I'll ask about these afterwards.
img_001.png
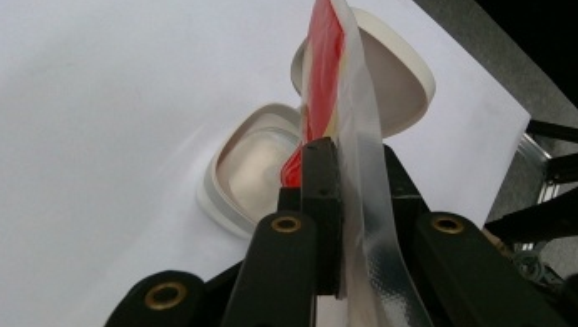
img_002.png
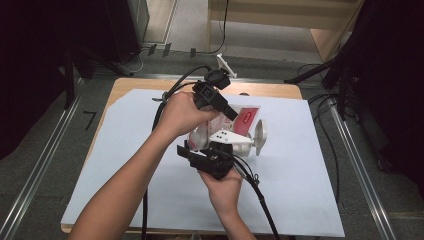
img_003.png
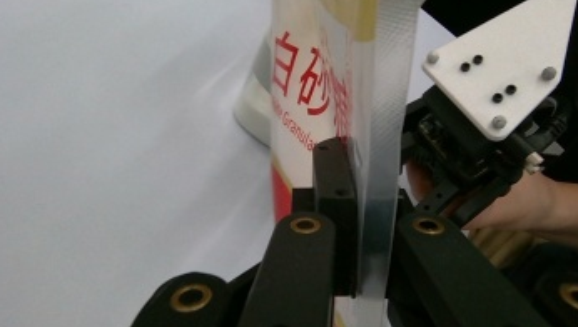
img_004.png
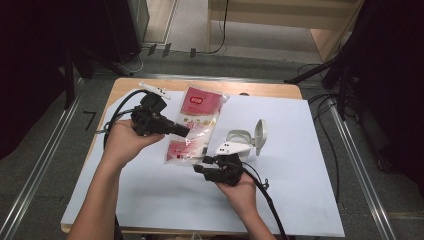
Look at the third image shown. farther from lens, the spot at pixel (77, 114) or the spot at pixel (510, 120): the spot at pixel (77, 114)
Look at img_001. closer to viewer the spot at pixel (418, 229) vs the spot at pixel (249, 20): the spot at pixel (418, 229)
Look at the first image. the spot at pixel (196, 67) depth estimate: 32.1 centimetres
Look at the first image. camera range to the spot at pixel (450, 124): 39.8 centimetres
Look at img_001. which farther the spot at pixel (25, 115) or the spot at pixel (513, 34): the spot at pixel (513, 34)
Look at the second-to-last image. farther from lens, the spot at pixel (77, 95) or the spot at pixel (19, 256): the spot at pixel (77, 95)
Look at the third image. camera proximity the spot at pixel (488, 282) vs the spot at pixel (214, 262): the spot at pixel (488, 282)
